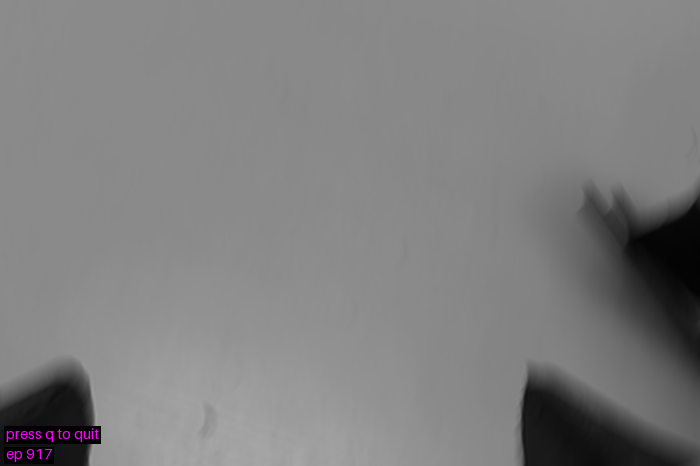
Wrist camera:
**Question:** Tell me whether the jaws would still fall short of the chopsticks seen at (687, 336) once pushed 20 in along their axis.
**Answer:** no

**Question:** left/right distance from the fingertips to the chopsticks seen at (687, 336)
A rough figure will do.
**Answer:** right 9 in

